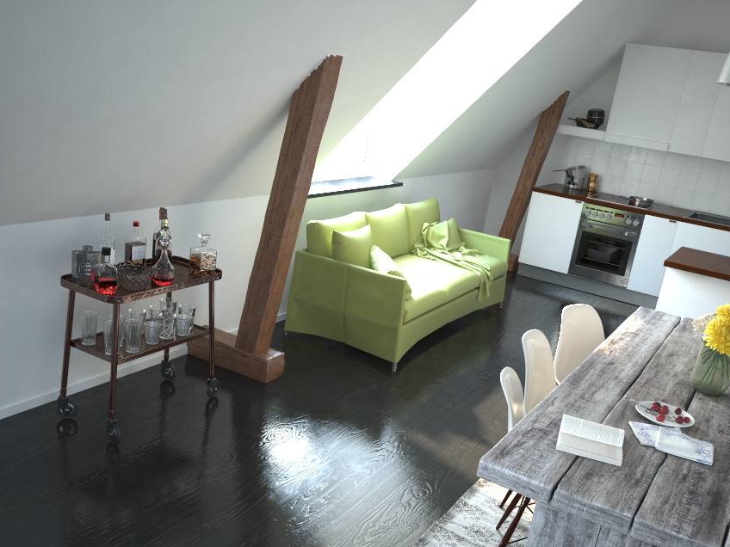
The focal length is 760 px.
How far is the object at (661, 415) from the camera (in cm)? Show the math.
Endpoints: (634, 407), (694, 422)
Real size ≈ 22.3 cm
Apparent size = √((694 - 634)² + (422 - 407)²) = 62 px
Depth = focal length · real size / apparent size = 760 · 22.3 / 62 = 273.4 cm
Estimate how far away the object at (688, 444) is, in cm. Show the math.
Endpoints: (657, 437), (713, 454)
Real size ≈ 19.5 cm
Apparent size = √((713 - 657)² + (454 - 437)²) = 59 px
Depth = focal length · real size / apparent size = 760 · 19.5 / 59 = 251.2 cm
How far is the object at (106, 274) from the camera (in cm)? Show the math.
Endpoints: (106, 246), (104, 294)
Real size ≈ 21.9 cm
Apparent size = √((106 - 104)² + (294 - 246)²) = 48 px
Depth = focal length · real size / apparent size = 760 · 21.9 / 48 = 346.8 cm
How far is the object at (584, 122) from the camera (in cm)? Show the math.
Endpoints: (568, 117), (600, 125)
Real size ≈ 34.1 cm
Apparent size = √((600 - 568)² + (125 - 117)²) = 33 px
Depth = focal length · real size / apparent size = 760 · 34.1 / 33 = 785.3 cm
